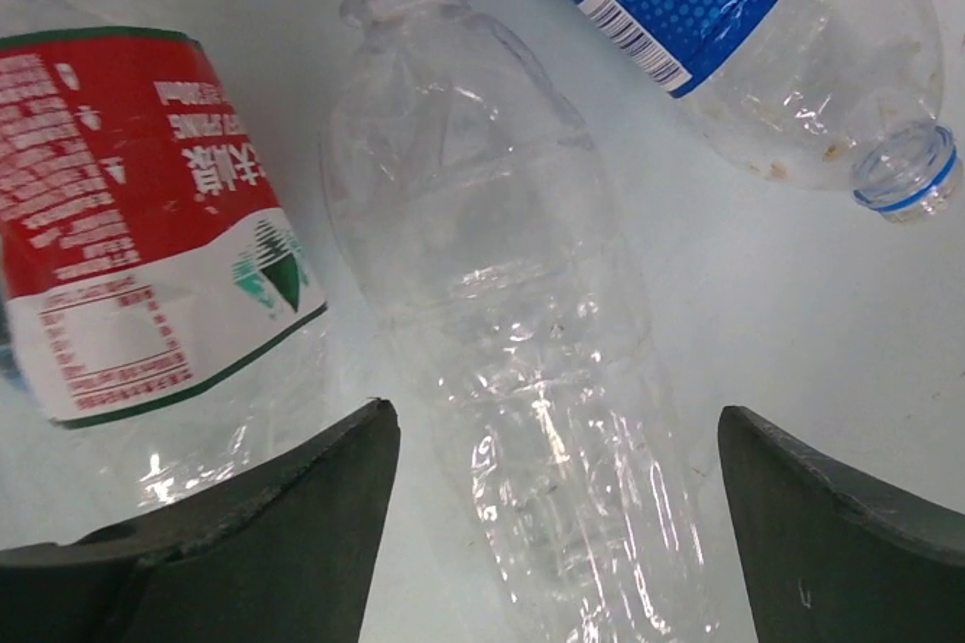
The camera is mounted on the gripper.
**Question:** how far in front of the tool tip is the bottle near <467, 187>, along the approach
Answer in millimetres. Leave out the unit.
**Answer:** 72

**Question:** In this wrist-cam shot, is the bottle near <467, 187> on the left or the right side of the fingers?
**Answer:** left

